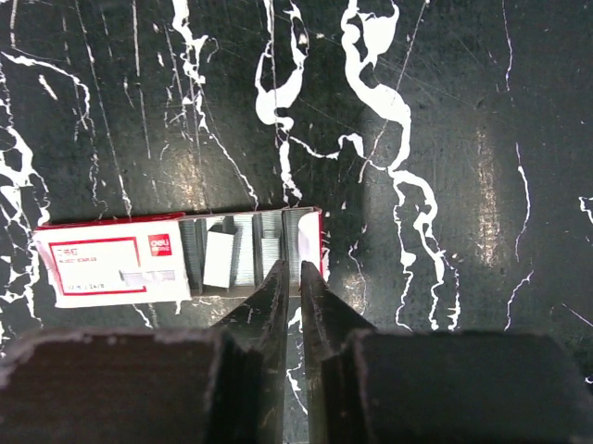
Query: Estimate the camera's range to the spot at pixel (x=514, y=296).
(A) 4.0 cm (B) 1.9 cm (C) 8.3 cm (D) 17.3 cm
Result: D
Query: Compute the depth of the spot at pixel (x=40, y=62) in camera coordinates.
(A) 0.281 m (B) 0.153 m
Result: B
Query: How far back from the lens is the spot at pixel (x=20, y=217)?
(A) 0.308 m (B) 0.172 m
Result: B
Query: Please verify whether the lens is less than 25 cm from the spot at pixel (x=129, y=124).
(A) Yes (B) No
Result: A
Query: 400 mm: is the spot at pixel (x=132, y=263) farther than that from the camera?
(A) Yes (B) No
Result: B
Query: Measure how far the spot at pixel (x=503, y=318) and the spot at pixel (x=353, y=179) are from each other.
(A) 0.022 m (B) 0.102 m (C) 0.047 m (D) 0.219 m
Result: B
